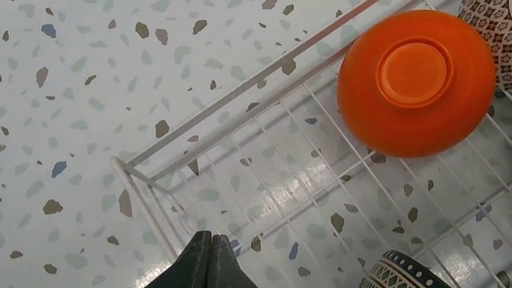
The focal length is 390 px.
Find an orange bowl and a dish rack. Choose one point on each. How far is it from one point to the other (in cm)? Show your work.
Orange bowl: at (418, 75), depth ≈ 25.1 cm
Dish rack: at (310, 205), depth ≈ 35.5 cm
Offset in the image plane ≈ 10.5 cm
Depth offset = 35.5 - 25.1 = 10.4 cm
Total distance = √(offset in the image plane² + depth offset²) = √(10.5² + 10.4²) = 14.8 cm
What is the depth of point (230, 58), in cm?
38.9
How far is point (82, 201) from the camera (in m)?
0.374
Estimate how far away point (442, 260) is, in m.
0.337
